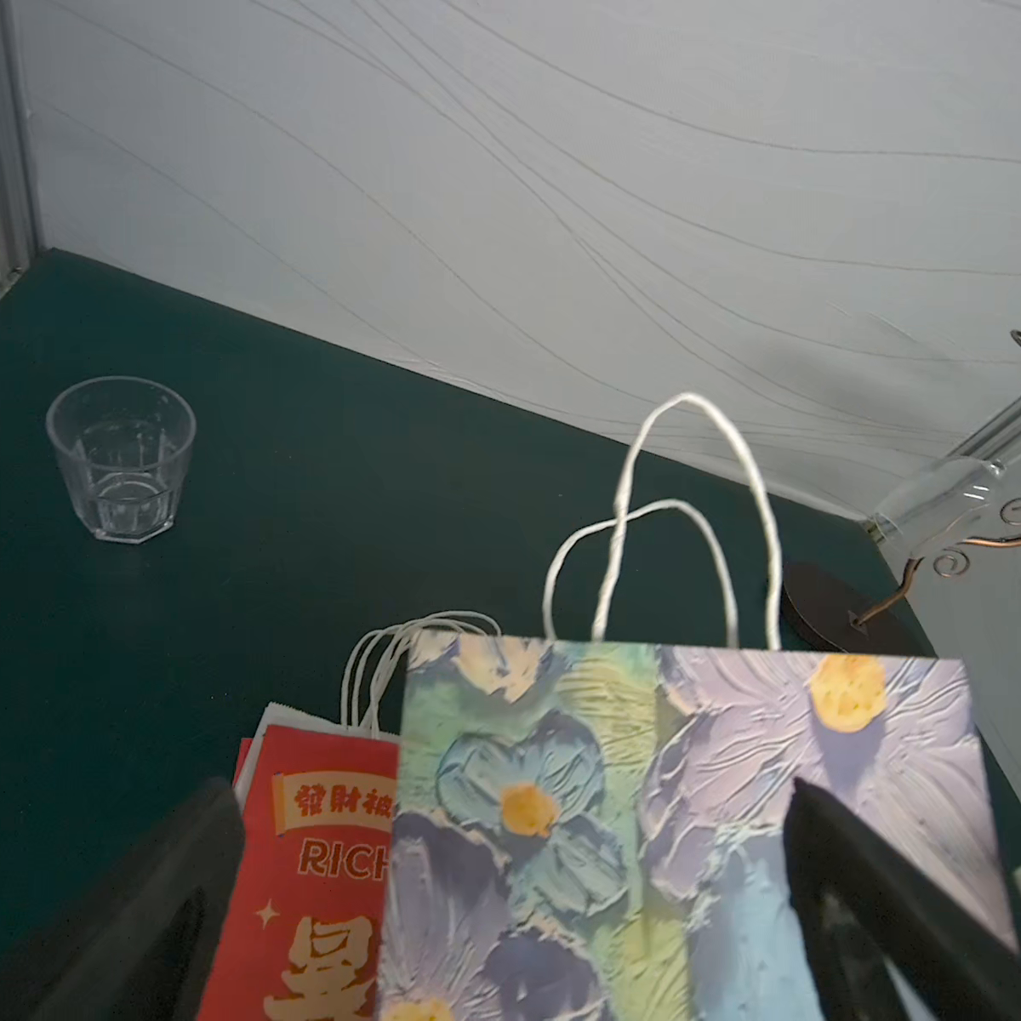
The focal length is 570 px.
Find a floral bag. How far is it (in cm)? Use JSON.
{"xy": [589, 891], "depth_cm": 20.5}
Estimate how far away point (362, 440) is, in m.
0.579
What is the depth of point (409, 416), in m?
0.628
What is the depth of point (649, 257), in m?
0.618
